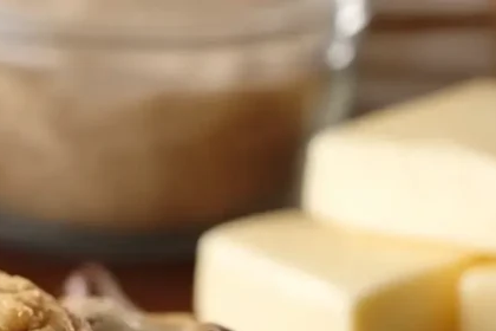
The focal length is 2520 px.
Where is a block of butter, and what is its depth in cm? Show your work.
Location: (333, 296)
Edges: (198, 259), (457, 324)
Size in the image = √((457 - 198)² + (324 - 259)²) = 267 px
Physical size ≈ 7.0 cm
Depth = focal length × physical size / size in the image = 2520 × 7.0 / 267 = 66.1 cm
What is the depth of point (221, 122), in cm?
71.9
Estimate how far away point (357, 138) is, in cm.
69.9
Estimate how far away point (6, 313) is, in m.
0.490
